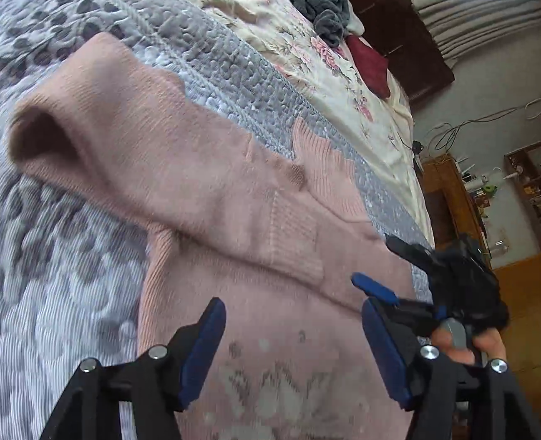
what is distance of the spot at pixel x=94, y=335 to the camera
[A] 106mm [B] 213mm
A
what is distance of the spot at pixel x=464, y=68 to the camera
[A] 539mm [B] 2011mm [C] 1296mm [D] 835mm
C
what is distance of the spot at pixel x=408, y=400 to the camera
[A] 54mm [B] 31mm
A
